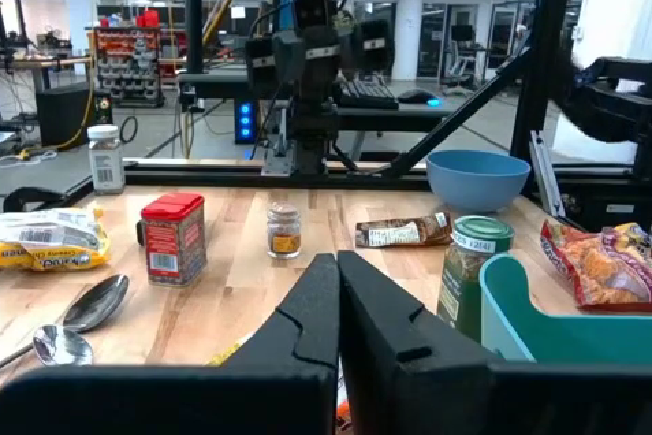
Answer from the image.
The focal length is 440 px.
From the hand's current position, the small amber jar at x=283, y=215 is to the left.
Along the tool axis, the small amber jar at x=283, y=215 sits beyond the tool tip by 37.4 centimetres.
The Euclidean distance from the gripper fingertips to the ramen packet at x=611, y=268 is 43.6 centimetres.
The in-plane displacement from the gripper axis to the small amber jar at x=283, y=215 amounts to 2.2 centimetres left and 14.2 centimetres down.
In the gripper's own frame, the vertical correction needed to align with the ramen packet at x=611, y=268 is 15.7 centimetres down.
